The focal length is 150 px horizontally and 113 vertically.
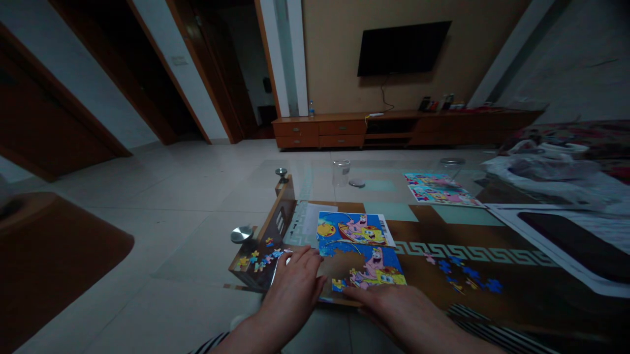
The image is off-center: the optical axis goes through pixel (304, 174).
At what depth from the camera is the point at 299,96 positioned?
1.690 m

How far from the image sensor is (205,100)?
6.052ft

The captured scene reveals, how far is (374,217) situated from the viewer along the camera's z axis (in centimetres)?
39.0

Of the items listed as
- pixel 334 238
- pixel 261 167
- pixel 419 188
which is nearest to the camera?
pixel 334 238

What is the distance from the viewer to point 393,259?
0.294 meters

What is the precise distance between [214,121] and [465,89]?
280.4 centimetres

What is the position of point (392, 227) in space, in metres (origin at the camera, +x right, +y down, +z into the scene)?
(0.402, 0.323, 0.706)

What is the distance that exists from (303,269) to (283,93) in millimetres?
2024

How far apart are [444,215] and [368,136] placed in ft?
4.507

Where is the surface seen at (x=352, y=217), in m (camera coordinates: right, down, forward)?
(0.121, 0.145, 0.392)

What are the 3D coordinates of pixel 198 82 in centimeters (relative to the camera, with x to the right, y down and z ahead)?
(-115.5, -133.8, 166.8)

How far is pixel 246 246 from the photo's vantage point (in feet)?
1.382

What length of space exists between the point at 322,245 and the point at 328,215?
0.101 meters

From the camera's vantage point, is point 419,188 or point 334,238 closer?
point 334,238

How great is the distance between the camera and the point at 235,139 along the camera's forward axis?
2355 mm

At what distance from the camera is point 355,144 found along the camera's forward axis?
5.343ft

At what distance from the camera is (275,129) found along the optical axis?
1.622m

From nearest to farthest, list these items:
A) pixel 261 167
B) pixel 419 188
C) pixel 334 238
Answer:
1. pixel 334 238
2. pixel 419 188
3. pixel 261 167

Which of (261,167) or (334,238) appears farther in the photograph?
(261,167)

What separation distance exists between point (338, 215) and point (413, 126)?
5.403 feet

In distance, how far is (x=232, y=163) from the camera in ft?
5.540

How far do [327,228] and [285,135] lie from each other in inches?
58.98
